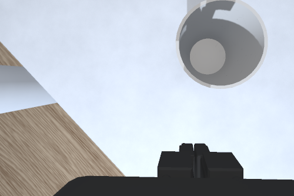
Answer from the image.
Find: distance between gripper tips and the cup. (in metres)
0.172m.
